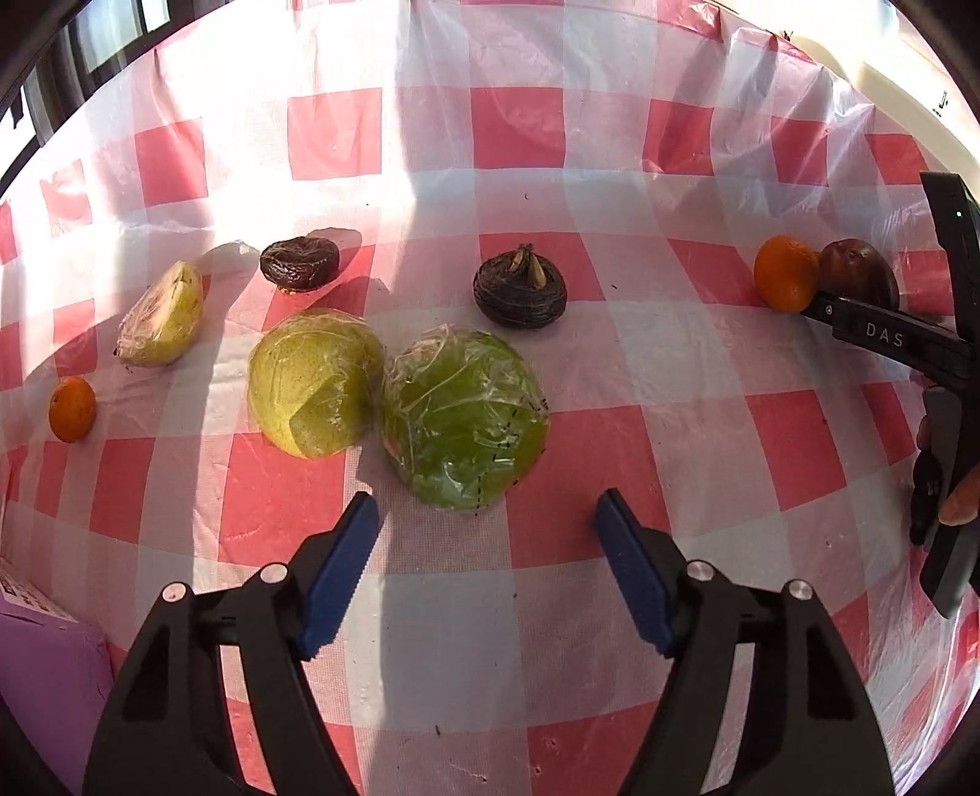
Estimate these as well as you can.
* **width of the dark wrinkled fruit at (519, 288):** 4 centimeters
